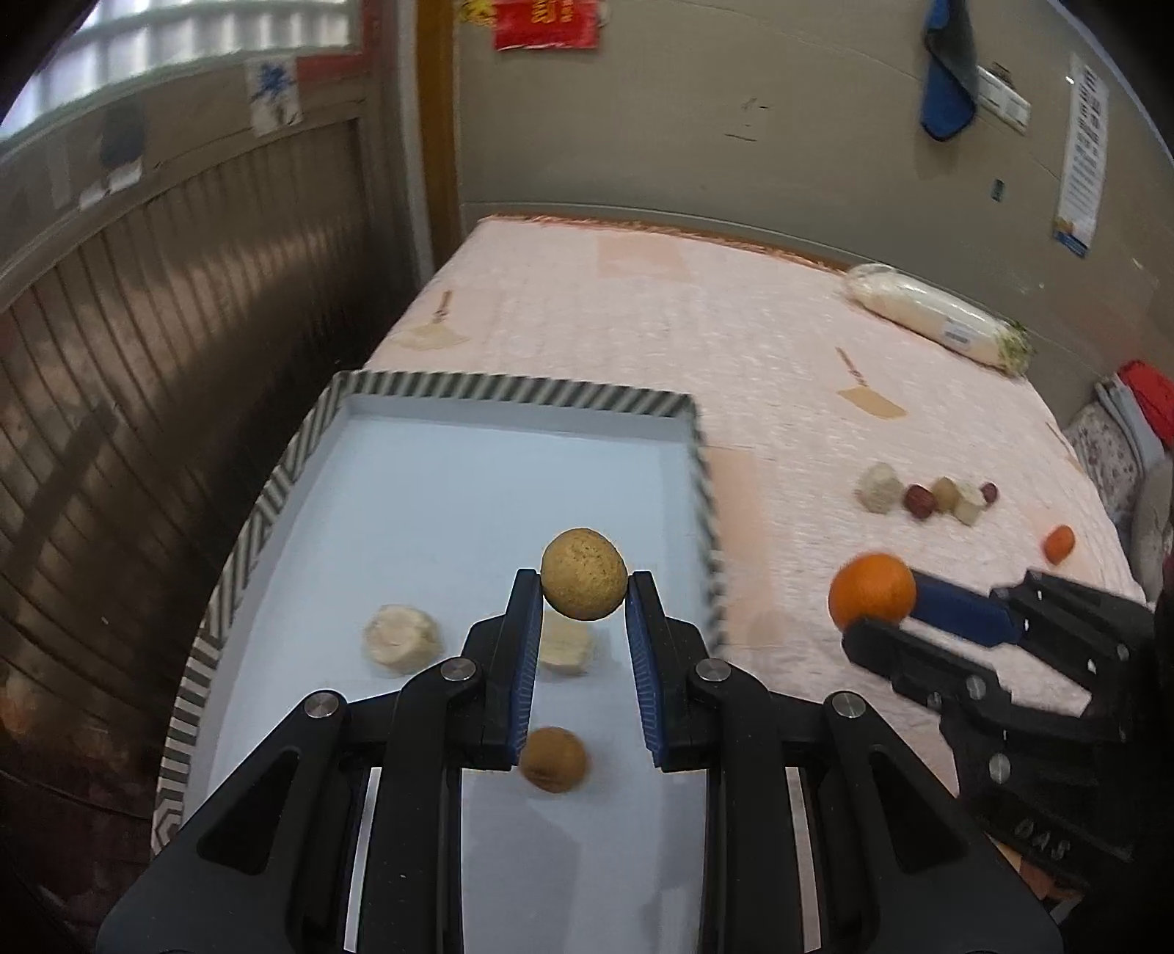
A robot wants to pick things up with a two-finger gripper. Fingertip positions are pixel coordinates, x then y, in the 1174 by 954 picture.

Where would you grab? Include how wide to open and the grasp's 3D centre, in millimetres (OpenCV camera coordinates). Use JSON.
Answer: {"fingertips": [[858, 470], [895, 514]], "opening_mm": 41, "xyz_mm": [198, 8, 255]}

